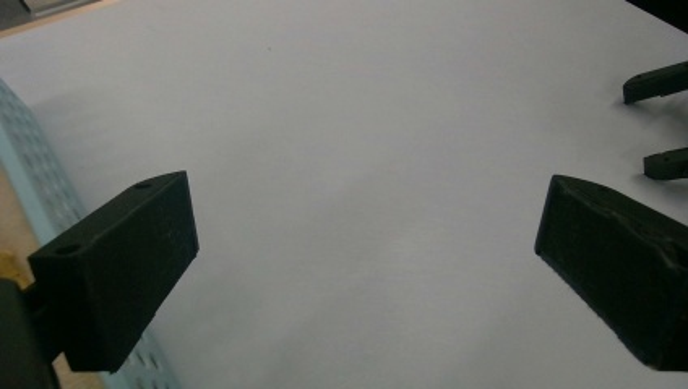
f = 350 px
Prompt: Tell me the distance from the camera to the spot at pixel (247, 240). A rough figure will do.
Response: 21 cm

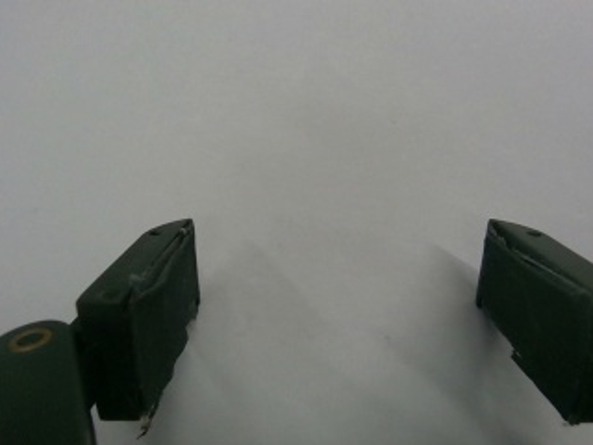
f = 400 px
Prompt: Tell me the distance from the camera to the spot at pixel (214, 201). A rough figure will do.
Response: 12 cm

